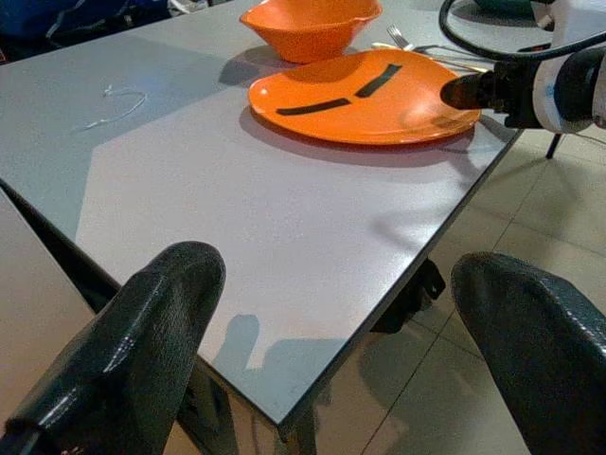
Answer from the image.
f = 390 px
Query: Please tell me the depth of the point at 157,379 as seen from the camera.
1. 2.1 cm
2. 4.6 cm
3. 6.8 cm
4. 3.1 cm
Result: 3.
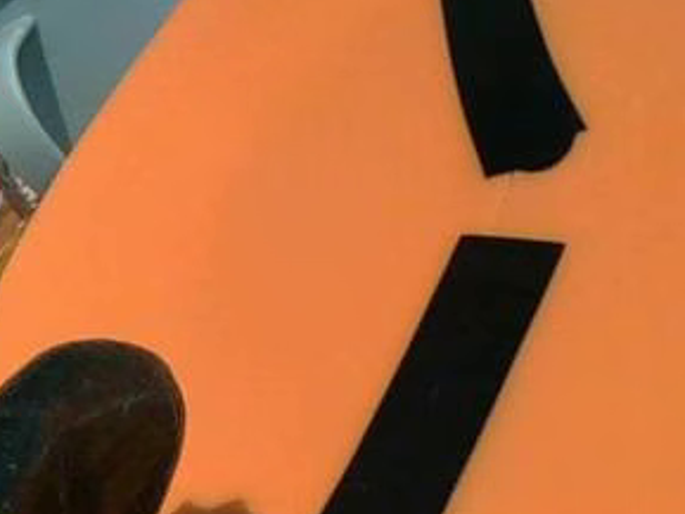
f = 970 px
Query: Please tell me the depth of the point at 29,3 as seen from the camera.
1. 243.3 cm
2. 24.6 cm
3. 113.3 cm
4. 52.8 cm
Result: 2.
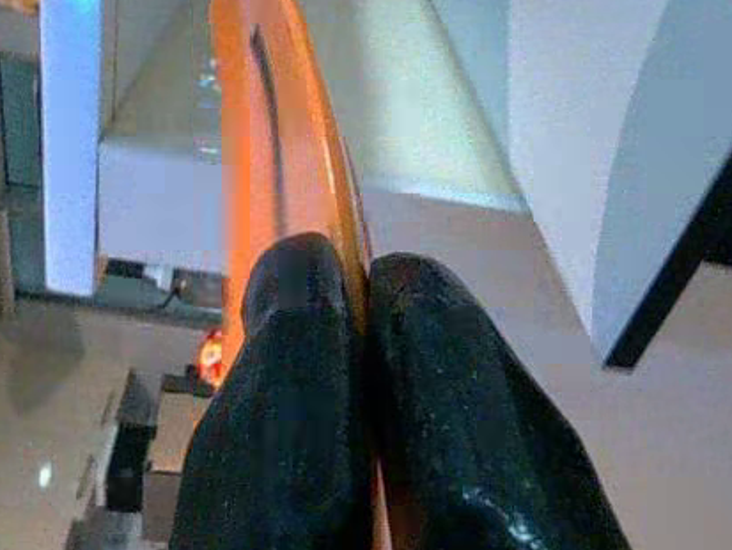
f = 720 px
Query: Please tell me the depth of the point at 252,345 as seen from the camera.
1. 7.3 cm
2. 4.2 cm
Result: 1.
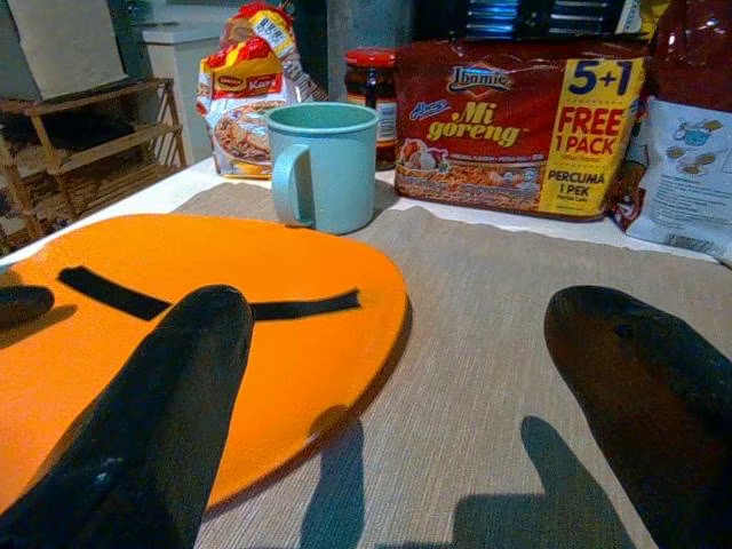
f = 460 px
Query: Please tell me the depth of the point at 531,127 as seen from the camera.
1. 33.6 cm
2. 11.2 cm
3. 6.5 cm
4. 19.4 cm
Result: 1.
